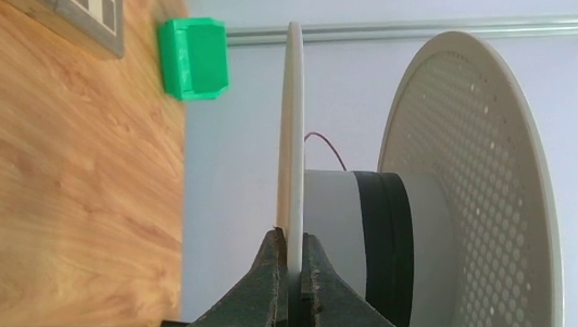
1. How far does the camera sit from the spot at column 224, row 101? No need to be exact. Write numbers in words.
Ninety-five centimetres
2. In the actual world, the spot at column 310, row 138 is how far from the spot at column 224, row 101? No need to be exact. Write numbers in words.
Nineteen centimetres
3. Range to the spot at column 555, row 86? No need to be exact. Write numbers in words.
Ninety-two centimetres
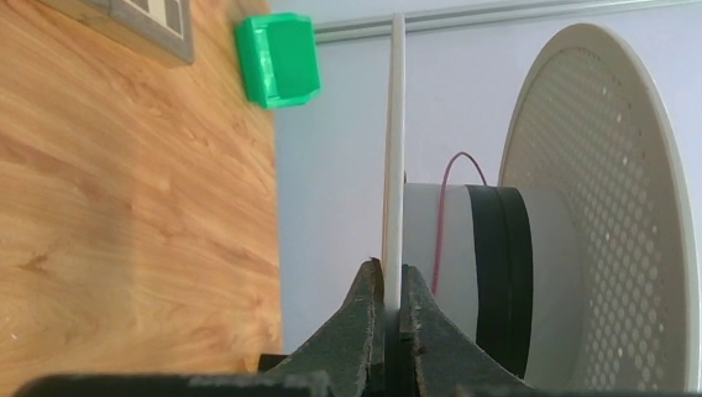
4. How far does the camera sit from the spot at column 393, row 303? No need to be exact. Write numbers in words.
Eleven centimetres
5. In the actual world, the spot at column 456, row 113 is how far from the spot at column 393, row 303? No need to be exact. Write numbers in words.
Eighty-six centimetres
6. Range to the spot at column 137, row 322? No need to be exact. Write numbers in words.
Forty-three centimetres
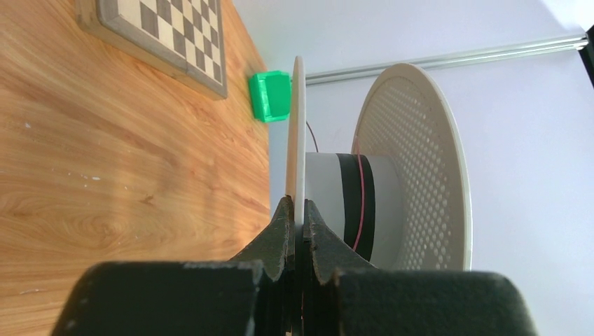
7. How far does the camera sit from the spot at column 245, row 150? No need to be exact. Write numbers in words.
Sixty-nine centimetres
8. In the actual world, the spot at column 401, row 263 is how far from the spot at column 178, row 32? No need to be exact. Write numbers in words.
Thirty-nine centimetres
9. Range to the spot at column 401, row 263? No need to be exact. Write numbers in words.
Seventeen centimetres
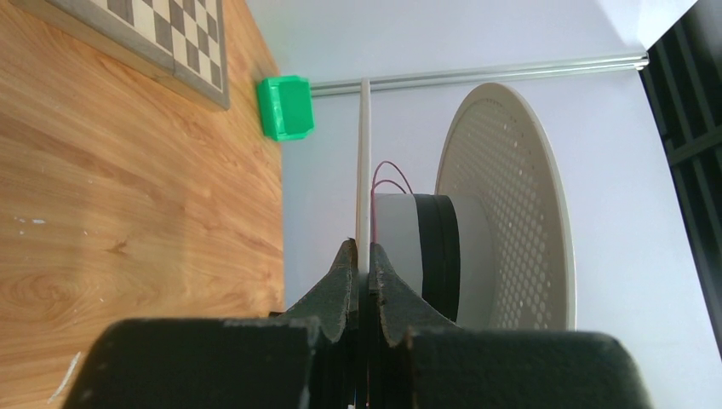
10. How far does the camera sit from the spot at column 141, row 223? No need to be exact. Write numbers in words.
Thirty-four centimetres
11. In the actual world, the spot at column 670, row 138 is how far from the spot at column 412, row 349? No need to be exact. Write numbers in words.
Two hundred eighty-seven centimetres
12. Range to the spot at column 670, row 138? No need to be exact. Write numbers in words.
Two hundred twenty-one centimetres
